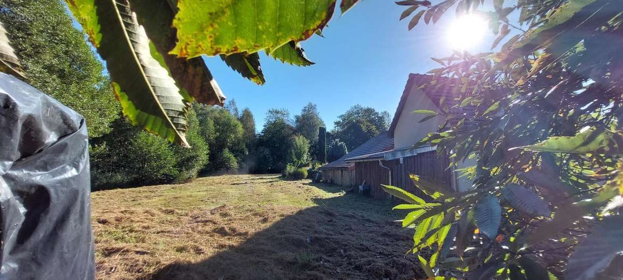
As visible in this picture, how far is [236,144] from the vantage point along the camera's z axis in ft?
106

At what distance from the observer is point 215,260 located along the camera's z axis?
3914 millimetres

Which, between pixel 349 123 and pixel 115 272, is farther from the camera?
pixel 349 123

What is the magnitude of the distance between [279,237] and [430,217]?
451 centimetres

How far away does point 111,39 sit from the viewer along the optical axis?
1.41 feet

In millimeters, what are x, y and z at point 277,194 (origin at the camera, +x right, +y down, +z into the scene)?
(-1607, 2563, 11359)

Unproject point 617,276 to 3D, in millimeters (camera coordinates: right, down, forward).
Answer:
(620, 276, 487)

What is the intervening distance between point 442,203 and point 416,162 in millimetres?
8189

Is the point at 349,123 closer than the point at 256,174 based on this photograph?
No

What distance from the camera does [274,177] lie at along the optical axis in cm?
2427

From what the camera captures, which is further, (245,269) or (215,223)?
(215,223)

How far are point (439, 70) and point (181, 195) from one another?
12332mm

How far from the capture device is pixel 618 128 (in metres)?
0.85

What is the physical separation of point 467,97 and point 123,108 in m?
1.97

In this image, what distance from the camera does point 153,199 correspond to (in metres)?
10.4

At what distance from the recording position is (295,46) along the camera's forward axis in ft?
0.98

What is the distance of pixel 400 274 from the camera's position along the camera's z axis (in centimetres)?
345

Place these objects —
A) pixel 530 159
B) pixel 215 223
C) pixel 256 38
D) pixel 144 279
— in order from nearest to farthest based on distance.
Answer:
pixel 256 38 < pixel 530 159 < pixel 144 279 < pixel 215 223

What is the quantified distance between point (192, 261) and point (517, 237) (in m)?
4.30

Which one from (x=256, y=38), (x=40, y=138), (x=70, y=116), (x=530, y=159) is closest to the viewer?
(x=256, y=38)

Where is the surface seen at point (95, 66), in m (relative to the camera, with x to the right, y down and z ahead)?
(-7.95, -2.72, 8.84)

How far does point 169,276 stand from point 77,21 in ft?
12.8

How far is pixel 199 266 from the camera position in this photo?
3.68 m
